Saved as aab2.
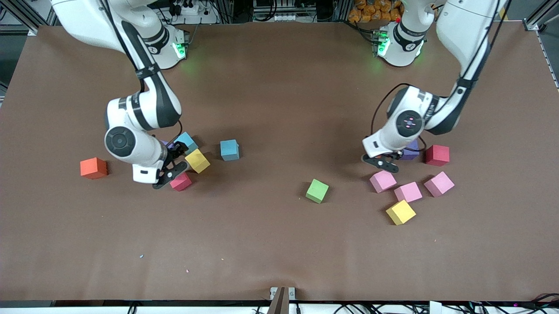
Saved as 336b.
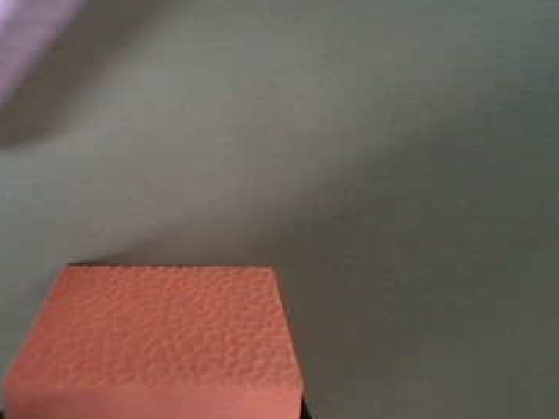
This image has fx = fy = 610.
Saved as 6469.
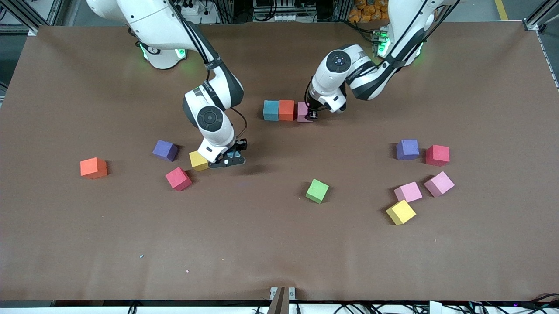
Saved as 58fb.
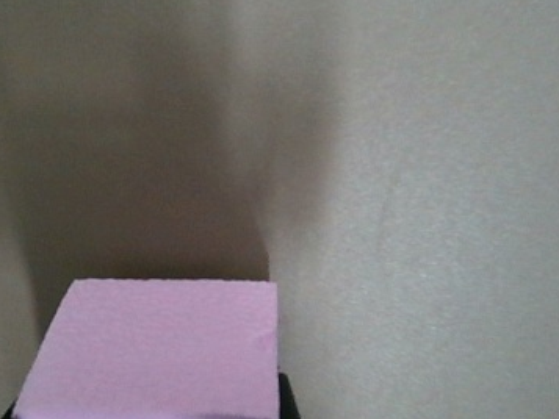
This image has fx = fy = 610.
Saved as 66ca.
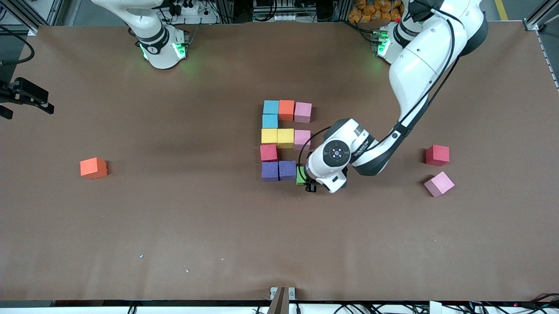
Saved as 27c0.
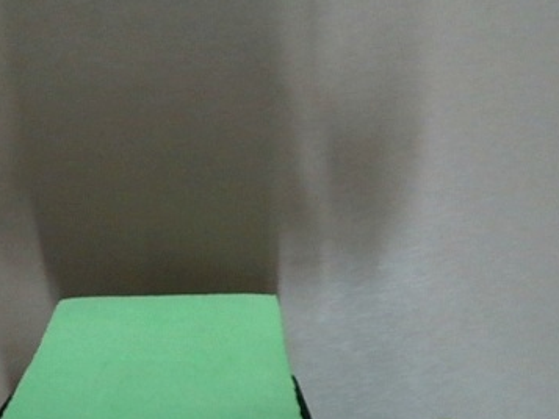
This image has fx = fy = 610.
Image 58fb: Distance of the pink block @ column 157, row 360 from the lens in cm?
Roughly 13 centimetres
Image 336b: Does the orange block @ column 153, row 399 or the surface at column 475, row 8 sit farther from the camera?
The surface at column 475, row 8
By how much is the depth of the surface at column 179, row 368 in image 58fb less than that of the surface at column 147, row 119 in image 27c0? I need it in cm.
3 centimetres
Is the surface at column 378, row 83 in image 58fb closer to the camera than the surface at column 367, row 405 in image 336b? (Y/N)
Y
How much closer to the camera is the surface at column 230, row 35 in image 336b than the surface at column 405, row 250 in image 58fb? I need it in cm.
3 centimetres
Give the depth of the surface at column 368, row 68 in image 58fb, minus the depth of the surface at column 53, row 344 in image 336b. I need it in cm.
3 centimetres
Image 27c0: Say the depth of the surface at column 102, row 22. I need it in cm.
Roughly 16 centimetres
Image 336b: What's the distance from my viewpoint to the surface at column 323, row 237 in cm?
Roughly 17 centimetres
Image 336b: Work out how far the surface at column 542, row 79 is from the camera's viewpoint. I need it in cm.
Roughly 16 centimetres
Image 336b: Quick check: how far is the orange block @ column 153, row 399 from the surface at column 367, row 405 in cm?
Roughly 9 centimetres
